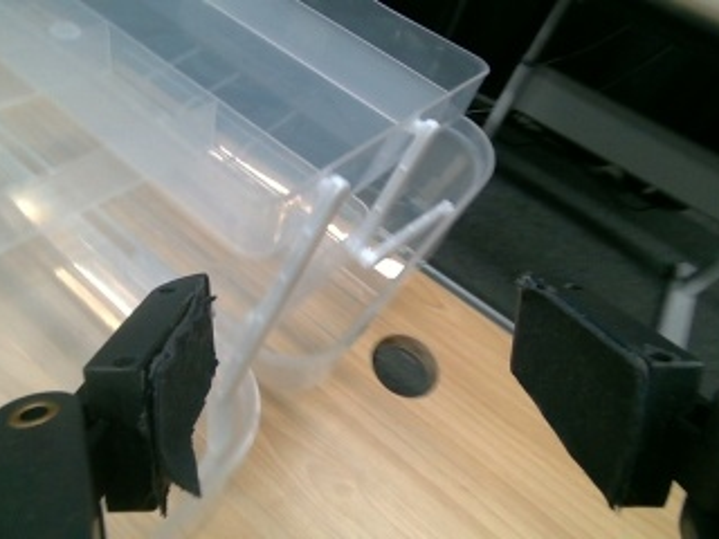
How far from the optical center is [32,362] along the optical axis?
0.888 feet

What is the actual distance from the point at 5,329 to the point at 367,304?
23.6 centimetres

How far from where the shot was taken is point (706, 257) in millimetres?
1684

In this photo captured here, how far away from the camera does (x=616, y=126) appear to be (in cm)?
137.0

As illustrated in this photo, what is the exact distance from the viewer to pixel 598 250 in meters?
1.554

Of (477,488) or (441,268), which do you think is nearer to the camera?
(477,488)

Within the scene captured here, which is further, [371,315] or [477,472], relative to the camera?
[371,315]

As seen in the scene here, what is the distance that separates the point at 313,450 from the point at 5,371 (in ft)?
0.604

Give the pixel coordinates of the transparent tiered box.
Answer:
[185,135]

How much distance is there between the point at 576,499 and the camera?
32.0cm

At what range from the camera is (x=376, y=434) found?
12.14 inches

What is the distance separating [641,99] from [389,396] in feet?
4.983

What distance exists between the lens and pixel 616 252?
157.1cm

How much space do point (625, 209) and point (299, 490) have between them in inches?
69.45

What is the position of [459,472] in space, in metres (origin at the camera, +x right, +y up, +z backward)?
(0.061, -0.127, -0.309)

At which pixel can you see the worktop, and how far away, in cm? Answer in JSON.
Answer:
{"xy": [376, 472], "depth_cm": 29.3}

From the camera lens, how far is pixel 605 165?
1763 mm

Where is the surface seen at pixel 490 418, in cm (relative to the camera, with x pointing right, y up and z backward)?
(8.9, -10.2, -34.0)

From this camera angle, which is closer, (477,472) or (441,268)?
(477,472)
